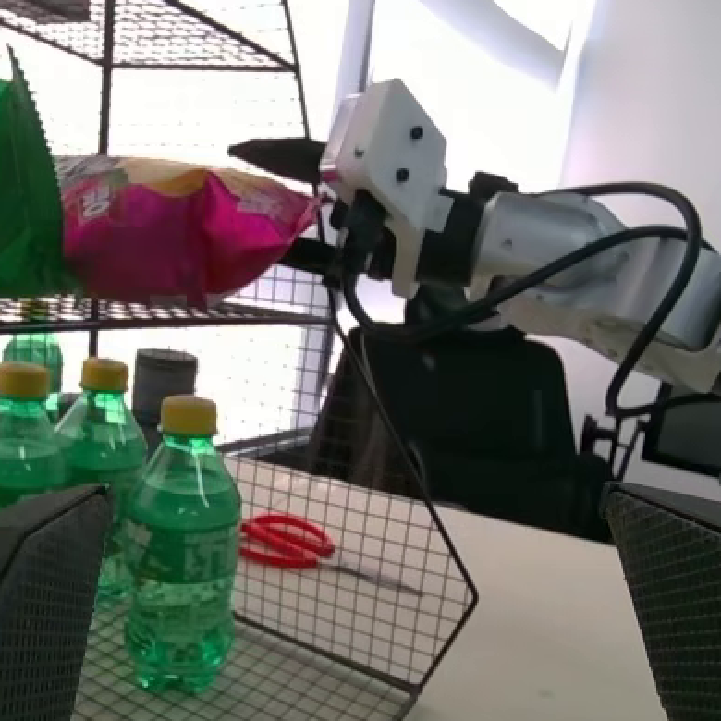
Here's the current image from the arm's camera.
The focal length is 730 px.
Relative to the camera, what is the 3D location of the green bottle? Give three values in centimeters along the axes x right, y forward, z up.
(-5.4, 36.8, -4.6)
